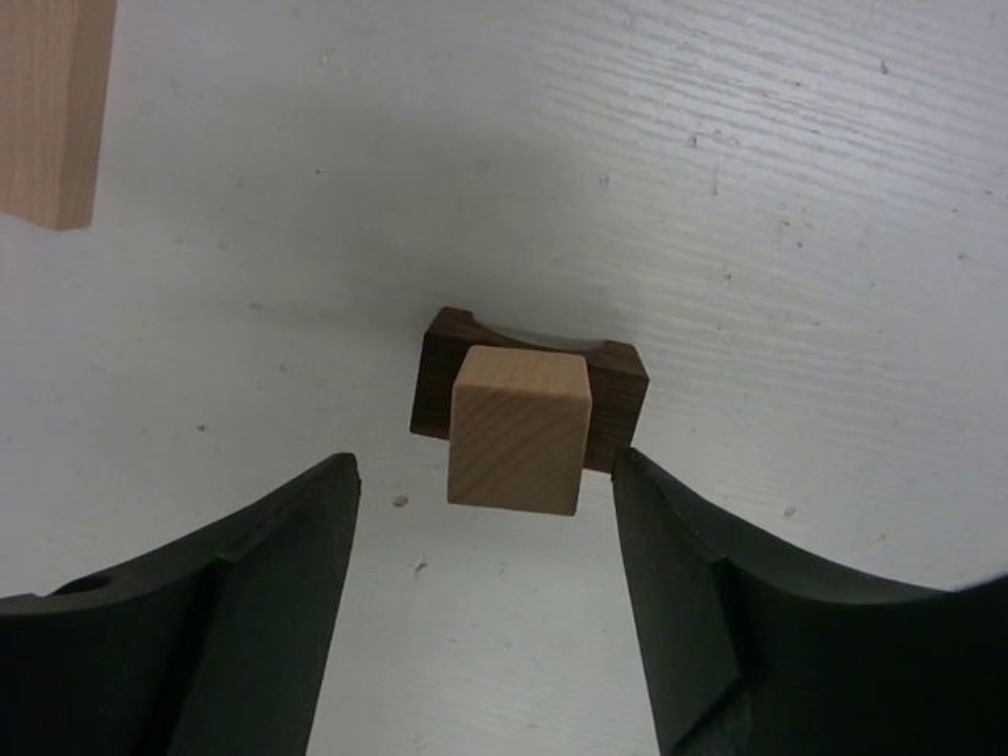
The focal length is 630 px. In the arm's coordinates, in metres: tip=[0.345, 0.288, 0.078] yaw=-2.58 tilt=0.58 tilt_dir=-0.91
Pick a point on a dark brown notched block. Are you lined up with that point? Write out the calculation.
Dark brown notched block: pixel (618, 377)
Spot straight below the gripper: (485, 463)
Offset right in the image ≈ 0.033 m
Offset up in the image ≈ 0.016 m
Image right, in the arm's axes = (cos(yaw), sin(yaw)) = (cos(-2.58), sin(-2.58)) = (-0.846, -0.533)
Image up, in the arm's axes = (-sin(yaw), cos(yaw)) = (0.533, -0.846)
Move = offset right × image right + offset up × image up = 0.033 × (-0.846, -0.533) + 0.016 × (0.533, -0.846) = (-0.019, -0.031) m
New position = tip + move = (0.345, 0.288) + (-0.019, -0.031) = (0.326, 0.257) m
Distance to move = √((-0.019)² + (-0.031)²) = 0.036 m
Lined up (within 0.02 m)? 0.036 ≥ 0.02, so no
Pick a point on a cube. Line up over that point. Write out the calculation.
Cube: pixel (520, 400)
Spot straight below the gripper: (485, 463)
Offset right in the image ≈ 0.009 m
Offset up in the image ≈ 0.019 m
Image right, in the arm's axes = (cos(yaw), sin(yaw)) = (cos(-2.58), sin(-2.58)) = (-0.846, -0.533)
Image up, in the arm's axes = (-sin(yaw), cos(yaw)) = (0.533, -0.846)
Move = offset right × image right + offset up × image up = 0.009 × (-0.846, -0.533) + 0.019 × (0.533, -0.846) = (0.003, -0.021) m
New position = tip + move = (0.345, 0.288) + (0.003, -0.021) = (0.348, 0.267) m
Distance to move = √(0.003² + (-0.021)²) = 0.021 m
Already lined up (within 0.02 m)? 0.021 ≥ 0.02, so no
